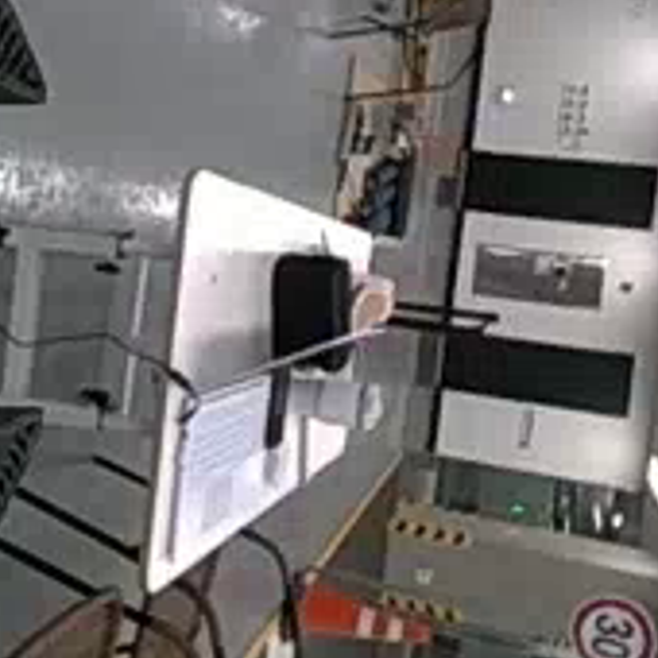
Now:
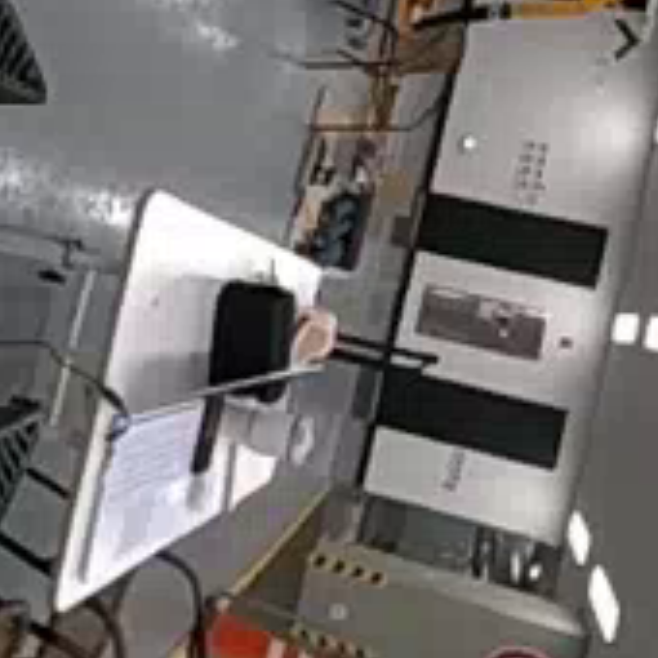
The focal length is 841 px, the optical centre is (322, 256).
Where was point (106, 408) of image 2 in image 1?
[175, 390]
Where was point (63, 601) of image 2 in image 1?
[154, 584]
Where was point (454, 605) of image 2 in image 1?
[539, 560]
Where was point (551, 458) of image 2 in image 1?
[622, 405]
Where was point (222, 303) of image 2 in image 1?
[278, 277]
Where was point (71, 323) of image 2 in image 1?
[132, 312]
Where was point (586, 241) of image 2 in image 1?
[637, 182]
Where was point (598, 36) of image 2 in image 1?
out of view
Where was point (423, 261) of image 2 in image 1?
[473, 220]
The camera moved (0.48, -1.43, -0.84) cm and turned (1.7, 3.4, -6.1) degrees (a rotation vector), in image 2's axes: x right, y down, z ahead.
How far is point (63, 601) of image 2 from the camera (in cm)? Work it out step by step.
In image 1: (154, 584)
Lens distortion: small
Without the rotation = (154, 584) rotated by (-1.7, -3.4, 6.1) degrees = (63, 595)
Disparity in y = 595 − 601 = -6 px, too small to triangulate
Estimated depth ≈ 113.8 cm
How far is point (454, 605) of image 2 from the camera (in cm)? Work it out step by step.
In image 1: (539, 560)
Lens distortion: small
Without the rotation = (539, 560) rotated by (-1.7, -3.4, 6.1) degrees = (454, 603)
Disparity in y = 603 − 605 = -2 px, too small to triangulate
Estimated depth ≈ 759.4 cm
